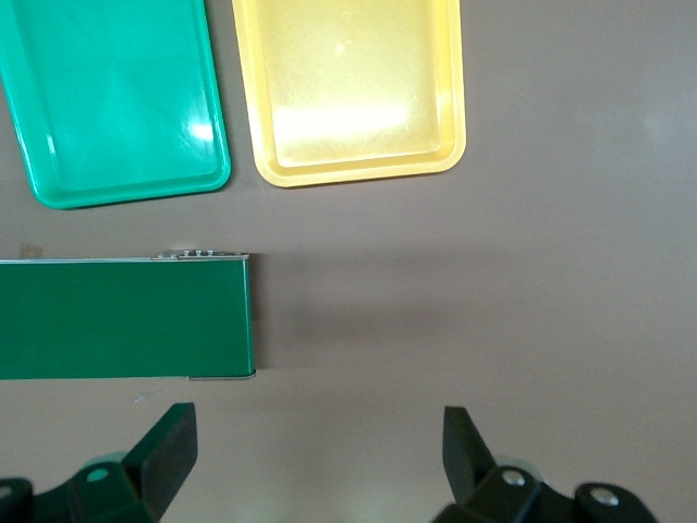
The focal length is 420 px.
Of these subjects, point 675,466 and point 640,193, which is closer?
point 640,193

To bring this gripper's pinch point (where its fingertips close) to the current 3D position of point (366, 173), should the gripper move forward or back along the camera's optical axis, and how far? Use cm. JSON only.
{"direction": "forward", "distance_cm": 36.9}

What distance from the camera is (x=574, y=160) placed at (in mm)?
556

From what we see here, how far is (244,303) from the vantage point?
51.9 centimetres

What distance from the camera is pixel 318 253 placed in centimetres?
57.1

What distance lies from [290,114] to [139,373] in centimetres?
37.5

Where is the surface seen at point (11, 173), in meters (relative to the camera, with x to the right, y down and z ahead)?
(-0.440, -0.116, 0.541)

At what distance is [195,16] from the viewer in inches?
19.83

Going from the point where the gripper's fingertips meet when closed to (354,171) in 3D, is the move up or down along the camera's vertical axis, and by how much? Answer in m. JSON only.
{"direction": "up", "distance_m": 0.175}

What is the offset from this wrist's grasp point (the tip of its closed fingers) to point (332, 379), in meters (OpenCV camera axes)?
(-0.016, 0.108, 0.445)

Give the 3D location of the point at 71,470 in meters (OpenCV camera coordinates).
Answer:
(-0.420, 0.311, 0.627)

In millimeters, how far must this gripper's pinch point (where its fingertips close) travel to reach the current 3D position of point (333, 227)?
416

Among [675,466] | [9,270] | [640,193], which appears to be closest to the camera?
[9,270]

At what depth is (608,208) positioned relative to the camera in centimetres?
57.0

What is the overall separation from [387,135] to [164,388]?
0.47m

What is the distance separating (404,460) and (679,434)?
42.3cm

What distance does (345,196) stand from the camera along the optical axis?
0.56 m

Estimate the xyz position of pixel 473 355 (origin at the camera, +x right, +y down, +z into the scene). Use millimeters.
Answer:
(176, 133, 607)

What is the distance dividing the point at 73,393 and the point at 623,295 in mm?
801

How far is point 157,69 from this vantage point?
1.708 ft

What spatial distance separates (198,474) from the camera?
2.080 ft

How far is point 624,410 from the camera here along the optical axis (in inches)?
24.83

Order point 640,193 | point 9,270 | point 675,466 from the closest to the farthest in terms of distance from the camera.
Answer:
point 9,270 < point 640,193 < point 675,466

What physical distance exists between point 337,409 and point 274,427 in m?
0.10

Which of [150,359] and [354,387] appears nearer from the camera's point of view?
[150,359]

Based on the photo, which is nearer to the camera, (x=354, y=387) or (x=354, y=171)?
(x=354, y=171)

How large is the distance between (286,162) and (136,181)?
0.20 metres
